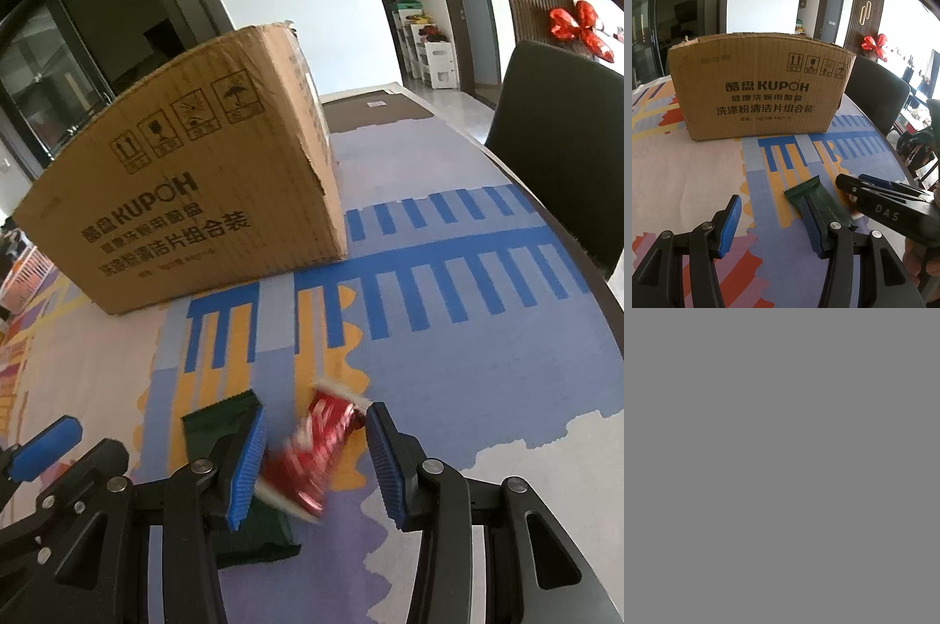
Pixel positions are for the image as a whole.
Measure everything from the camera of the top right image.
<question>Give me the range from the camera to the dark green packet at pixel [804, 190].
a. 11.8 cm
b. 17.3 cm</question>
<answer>b</answer>
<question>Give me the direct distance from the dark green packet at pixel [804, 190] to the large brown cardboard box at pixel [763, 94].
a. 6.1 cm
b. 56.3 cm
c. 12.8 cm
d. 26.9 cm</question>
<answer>c</answer>
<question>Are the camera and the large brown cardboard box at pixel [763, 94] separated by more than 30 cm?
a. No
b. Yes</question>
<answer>a</answer>
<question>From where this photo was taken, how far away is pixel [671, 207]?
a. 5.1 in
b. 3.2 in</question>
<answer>a</answer>
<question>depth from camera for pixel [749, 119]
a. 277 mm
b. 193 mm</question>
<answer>b</answer>
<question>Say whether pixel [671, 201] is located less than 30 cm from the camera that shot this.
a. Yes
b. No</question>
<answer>a</answer>
